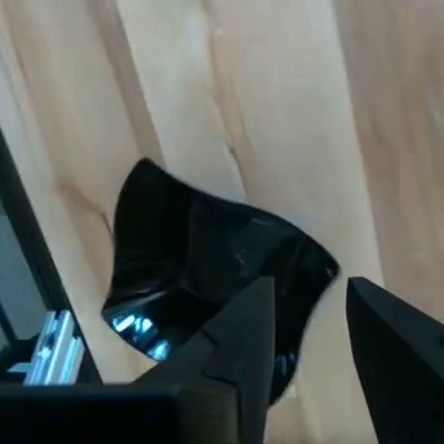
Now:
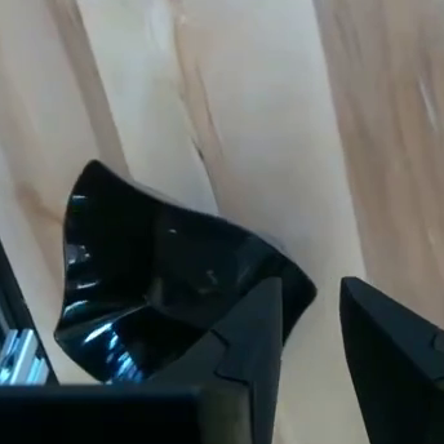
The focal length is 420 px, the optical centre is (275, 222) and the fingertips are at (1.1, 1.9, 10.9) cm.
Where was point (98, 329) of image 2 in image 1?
[138, 308]
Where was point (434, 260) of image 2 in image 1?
[439, 241]
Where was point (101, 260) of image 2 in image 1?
[144, 245]
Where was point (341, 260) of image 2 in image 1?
[357, 240]
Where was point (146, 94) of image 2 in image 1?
[183, 99]
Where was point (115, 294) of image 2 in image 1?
[154, 277]
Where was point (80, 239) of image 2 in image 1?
[126, 227]
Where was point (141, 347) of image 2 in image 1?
[172, 325]
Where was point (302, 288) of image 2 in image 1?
[325, 265]
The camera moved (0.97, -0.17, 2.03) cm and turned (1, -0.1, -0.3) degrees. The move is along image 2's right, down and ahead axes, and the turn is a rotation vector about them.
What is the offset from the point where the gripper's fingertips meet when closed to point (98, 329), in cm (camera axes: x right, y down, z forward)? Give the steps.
Match in image 1: (138, 308)
Lens distortion: small
Without the rotation = (138, 308) rotated by (-1, 0.1, 0.3) degrees = (138, 315)
Shift in x = 138 - 98 = 40 px
Pixels from centre = 138 - 275 = -137 px
Depth = (focal length × move right - pixels from centre × move ahead) / shift = (420 × 0.97 - (-137) × 2.03) / 40 = (407.4 - (-278.11)) / 40 = 685.51 / 40 = 17.1 cm
Right of the camera = (x - centre x) × depth / focal length = (98 - 275) × 17.1 / 420 = -7.2 cm
Down from the camera = (y - centre y) × depth / focal length = (329 - 222) × 17.1 / 420 = 4.4 cm
From the fingertips = (right, down, depth) - fingertips = (-7.2, 4.4, 17.1) - (1.1, 1.9, 10.9) = (-8.3, 2.5, 6.2) cm
Between the fingers? no
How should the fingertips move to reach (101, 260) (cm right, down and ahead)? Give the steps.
Match in image 1: (144, 245)
Lens distortion: small
Without the rotation = (144, 245) rotated by (-1, 0.1, 0.3) degrees = (145, 252)
Shift in x = 145 - 101 = 44 px
Pixels from centre = 145 - 275 = -130 px
Depth = (focal length × move right - pixels from centre × move ahead) / shift = (420 × 0.97 - (-130) × 2.03) / 44 = (407.4 - (-263.9)) / 44 = 671.3 / 44 = 15.3 cm
Right of the camera = (x - centre x) × depth / focal length = (101 - 275) × 15.3 / 420 = -6.3 cm
Down from the camera = (y - centre y) × depth / focal length = (260 - 222) × 15.3 / 420 = 1.4 cm
From the fingertips = (right, down, depth) - fingertips = (-6.3, 1.4, 15.3) - (1.1, 1.9, 10.9) = (-7.4, -0.5, 4.4) cm
Between the fingers? no
